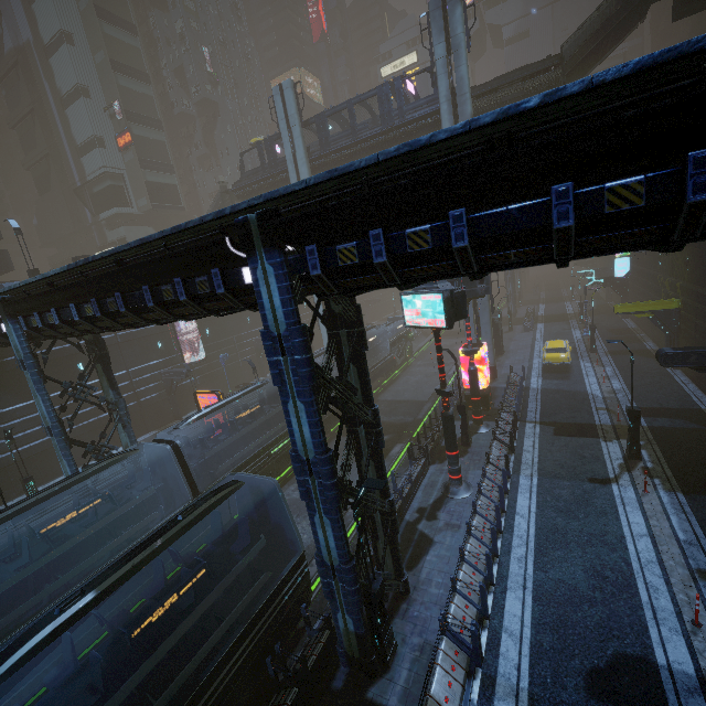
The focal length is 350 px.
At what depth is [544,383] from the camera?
26.5 m

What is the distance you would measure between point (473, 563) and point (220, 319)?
114ft

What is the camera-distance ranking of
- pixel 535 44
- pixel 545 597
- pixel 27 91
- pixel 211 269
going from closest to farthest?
pixel 211 269 < pixel 545 597 < pixel 27 91 < pixel 535 44

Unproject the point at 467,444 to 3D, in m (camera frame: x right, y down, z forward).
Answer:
(6.39, 5.09, 19.75)

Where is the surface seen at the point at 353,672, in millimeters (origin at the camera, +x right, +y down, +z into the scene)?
(15, 8799, 9727)

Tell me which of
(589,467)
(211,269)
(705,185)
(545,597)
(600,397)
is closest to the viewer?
(705,185)

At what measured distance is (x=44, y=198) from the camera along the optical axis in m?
55.9

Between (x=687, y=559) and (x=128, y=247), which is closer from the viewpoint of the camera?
(x=128, y=247)

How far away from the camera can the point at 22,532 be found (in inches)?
769

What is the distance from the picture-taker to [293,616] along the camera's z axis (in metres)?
11.2

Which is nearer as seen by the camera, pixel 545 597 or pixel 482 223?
pixel 482 223

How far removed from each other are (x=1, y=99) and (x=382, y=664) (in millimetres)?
121795

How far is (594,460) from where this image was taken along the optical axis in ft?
54.8

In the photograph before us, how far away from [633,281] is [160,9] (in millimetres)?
84219

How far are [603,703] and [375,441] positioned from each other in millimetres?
7827

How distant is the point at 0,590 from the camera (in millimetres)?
10336

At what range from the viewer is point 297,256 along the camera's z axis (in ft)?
22.5

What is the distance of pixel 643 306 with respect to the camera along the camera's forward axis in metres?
24.6

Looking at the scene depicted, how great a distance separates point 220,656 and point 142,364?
28496 mm

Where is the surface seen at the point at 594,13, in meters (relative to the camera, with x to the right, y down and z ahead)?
(14.76, -20.77, 21.61)

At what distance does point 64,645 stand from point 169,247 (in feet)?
29.6

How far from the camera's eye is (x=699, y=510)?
507 inches

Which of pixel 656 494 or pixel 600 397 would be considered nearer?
pixel 656 494
